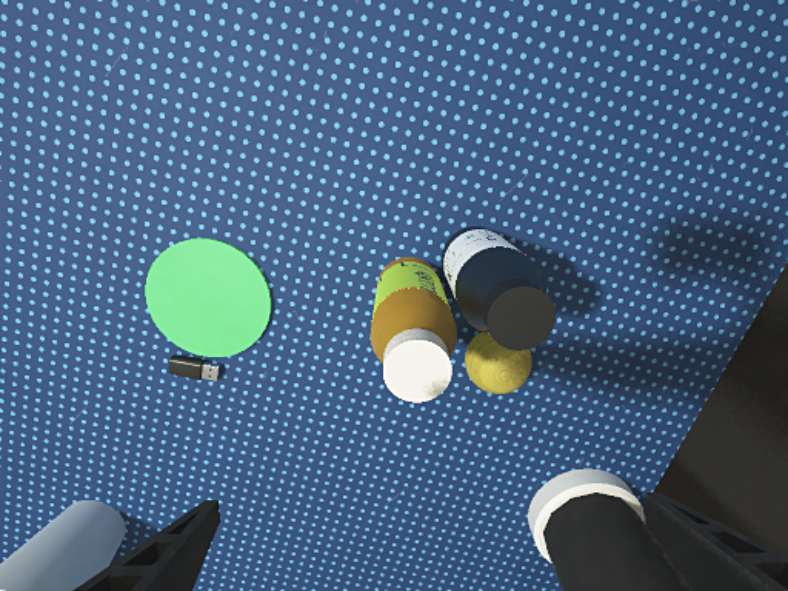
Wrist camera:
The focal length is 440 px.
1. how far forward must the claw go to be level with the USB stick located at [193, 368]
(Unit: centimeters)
22.5
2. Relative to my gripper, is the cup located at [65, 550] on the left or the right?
left
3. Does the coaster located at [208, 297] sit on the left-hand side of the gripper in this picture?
yes
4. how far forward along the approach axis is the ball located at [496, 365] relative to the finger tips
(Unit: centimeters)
18.4
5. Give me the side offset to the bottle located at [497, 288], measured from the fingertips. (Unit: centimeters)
right: 4.0
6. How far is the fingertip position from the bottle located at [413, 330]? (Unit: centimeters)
10.5
